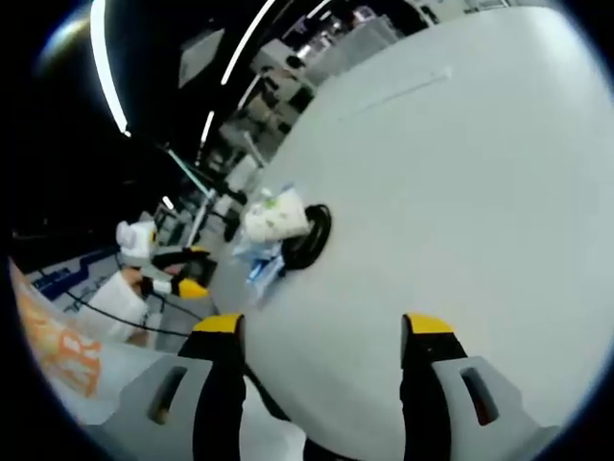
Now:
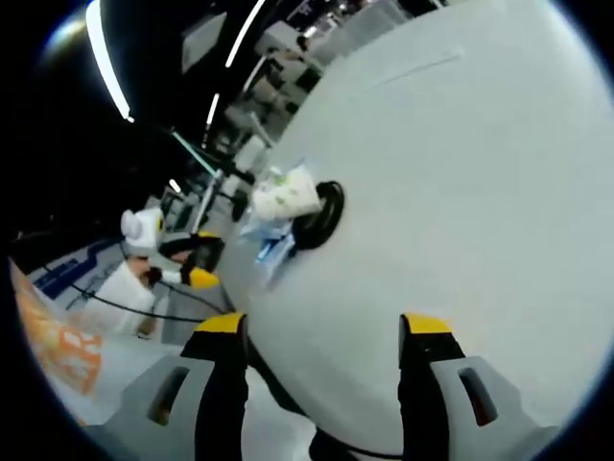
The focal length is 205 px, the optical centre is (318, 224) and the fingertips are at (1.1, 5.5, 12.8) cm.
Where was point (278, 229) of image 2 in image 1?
[268, 250]
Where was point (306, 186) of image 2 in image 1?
[295, 210]
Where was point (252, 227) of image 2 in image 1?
[244, 248]
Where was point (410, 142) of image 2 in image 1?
[395, 165]
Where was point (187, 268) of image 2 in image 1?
[177, 279]
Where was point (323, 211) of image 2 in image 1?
[311, 234]
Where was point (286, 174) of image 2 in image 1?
[277, 197]
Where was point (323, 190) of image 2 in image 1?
[312, 213]
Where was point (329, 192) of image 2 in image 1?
[317, 215]
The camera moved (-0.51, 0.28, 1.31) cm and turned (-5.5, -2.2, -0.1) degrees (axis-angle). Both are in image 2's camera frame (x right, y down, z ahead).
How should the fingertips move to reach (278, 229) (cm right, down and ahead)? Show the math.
Match in image 1: (268, 250)
Lens distortion: small
Corrected for the turn = (268, 250) rotated by (5.5, 2.2, 0.1) degrees = (277, 230)
Shift in x = 277 - 278 = -1 px, too small to triangulate
Estimated depth ~ 28.5 cm
Right of the camera = (x - centre x) * depth / focal length = (278 - 318) * 28.5 / 205 = -5.6 cm
Down from the camera = (y - centre y) * depth / focal length = (229 - 224) * 28.5 / 205 = 0.7 cm
Offset = (right, down, depth) - fingertips = (-5.6, 0.7, 28.5) - (1.1, 5.5, 12.8) = (-6.7, -4.8, 15.7) cm
Between the fingers? no
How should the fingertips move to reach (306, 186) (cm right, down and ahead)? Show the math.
Match in image 1: (295, 210)
Lens distortion: small
Corrected for the turn = (295, 210) rotated by (5.5, 2.2, 0.1) degrees = (303, 190)
Shift in y = 190 - 186 = 4 px, too small to triangulate
Estimated depth ~ 25.8 cm
Right of the camera = (x - centre x) * depth / focal length = (306 - 318) * 25.8 / 205 = -1.5 cm
Down from the camera = (y - centre y) * depth / focal length = (186 - 224) * 25.8 / 205 = -4.8 cm
Offset = (right, down, depth) - fingertips = (-1.5, -4.8, 25.8) - (1.1, 5.5, 12.8) = (-2.6, -10.3, 13.0) cm
Between the fingers? no
